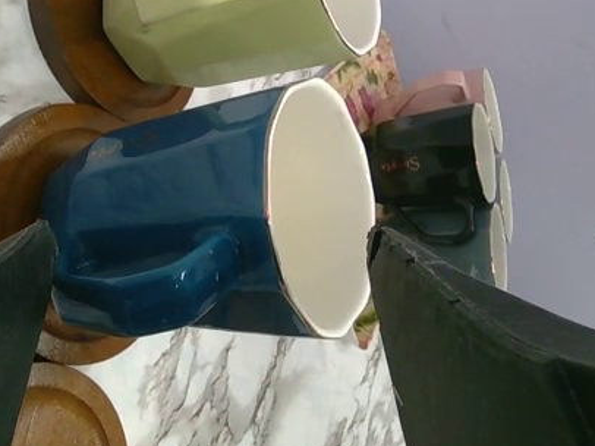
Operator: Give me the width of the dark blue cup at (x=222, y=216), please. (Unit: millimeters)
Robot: Approximately 69 mm.
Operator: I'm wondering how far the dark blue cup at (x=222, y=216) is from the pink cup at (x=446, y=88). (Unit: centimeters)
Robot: approx 40.2 cm
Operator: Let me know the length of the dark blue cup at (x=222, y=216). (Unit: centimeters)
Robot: It measures roughly 12.5 cm.
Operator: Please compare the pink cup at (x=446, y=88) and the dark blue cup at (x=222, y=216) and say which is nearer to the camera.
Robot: The dark blue cup is closer.
